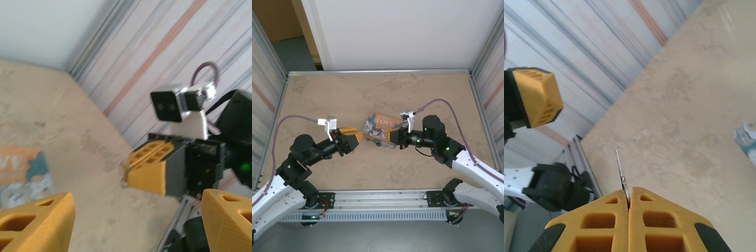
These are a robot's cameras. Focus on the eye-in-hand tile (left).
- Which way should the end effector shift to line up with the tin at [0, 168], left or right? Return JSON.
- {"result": "left"}
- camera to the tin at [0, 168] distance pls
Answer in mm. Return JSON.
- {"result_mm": 307}
